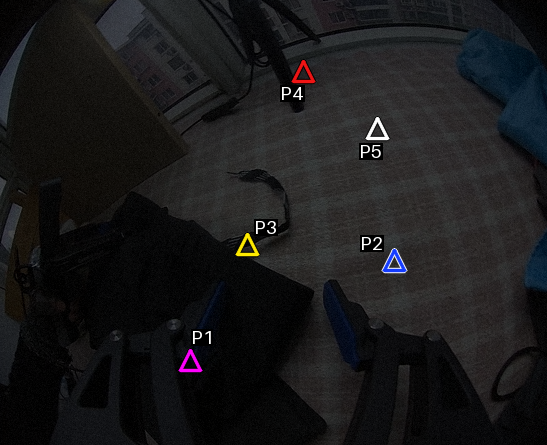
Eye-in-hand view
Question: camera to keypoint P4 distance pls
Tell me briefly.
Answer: Keypoint P4 appears at a camera distance of 9.8 in.

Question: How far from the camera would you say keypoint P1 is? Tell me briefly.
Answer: The depth of keypoint P1 is 2.4 in.

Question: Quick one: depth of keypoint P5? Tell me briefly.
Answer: The estimated depth of keypoint P5 from the camera is 6.3 in.

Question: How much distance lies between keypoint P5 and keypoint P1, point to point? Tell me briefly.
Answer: The estimated distance from keypoint P1 to keypoint P5 is 8.4 in.

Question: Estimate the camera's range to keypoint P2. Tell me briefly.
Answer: Keypoint P2 lies at roughly 4.7 in from the camera.

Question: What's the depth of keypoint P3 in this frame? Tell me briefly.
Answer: In this image, the depth of keypoint P3 is roughly 6.6 in.

